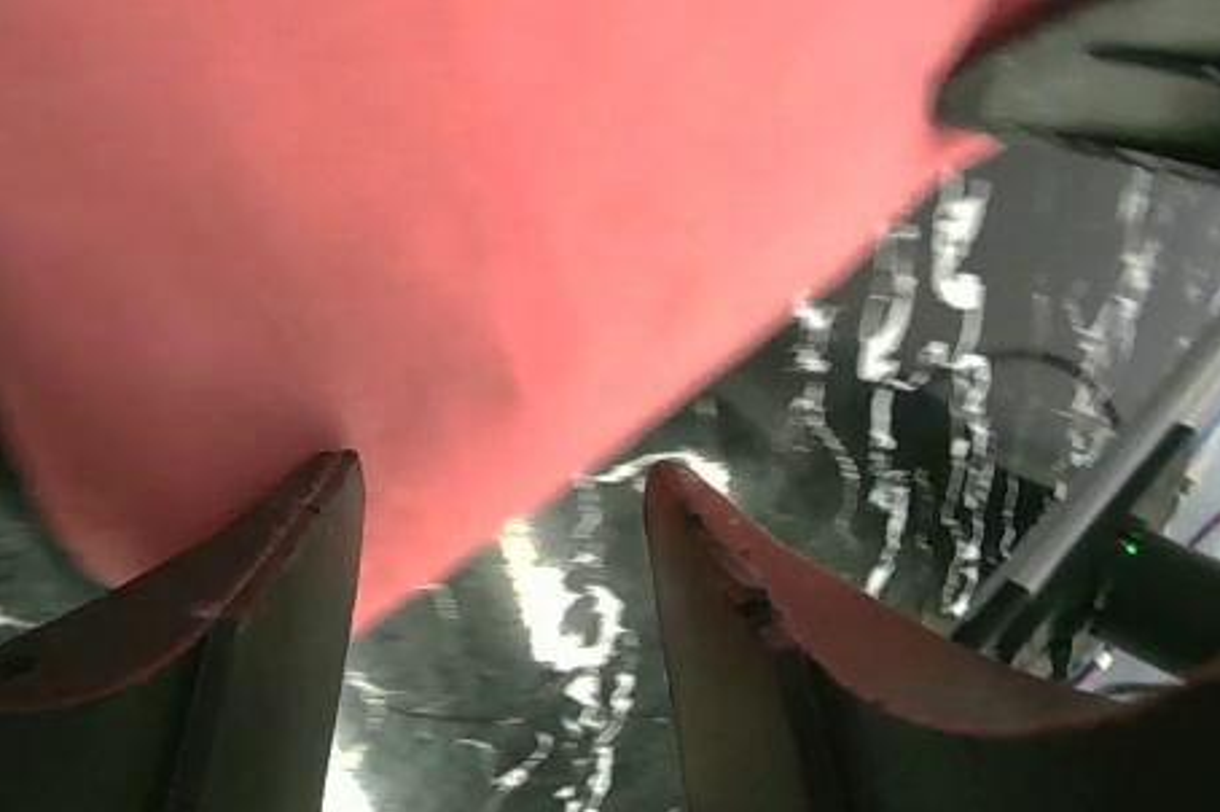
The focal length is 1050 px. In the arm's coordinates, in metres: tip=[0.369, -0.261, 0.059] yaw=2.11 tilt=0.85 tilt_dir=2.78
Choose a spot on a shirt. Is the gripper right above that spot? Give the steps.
Shirt: at (407, 73)
Spot straight below the gripper: (421, 440)
Gap right in the image ≈ -0.002 m
Gap up in the image ≈ 0.056 m
Image right, in the arm's axes = (cos(yaw), sin(yaw)) = (cos(2.11), sin(2.11)) = (-0.513, 0.858)
Image up, in the arm's axes = (-sin(yaw), cos(yaw)) = (-0.858, -0.513)
Move = gap right · image right + gap up · image up = -0.002 · (-0.513, 0.858) + 0.056 · (-0.858, -0.513) = (-0.047, -0.030) m
Goal = tip + move = (0.369, -0.261) + (-0.047, -0.030) = (0.322, -0.291) m
Length of the move = √((-0.047)² + (-0.030)²) = 0.056 m
Lined up (within 0.02 m)? 0.056 ≥ 0.02, so no
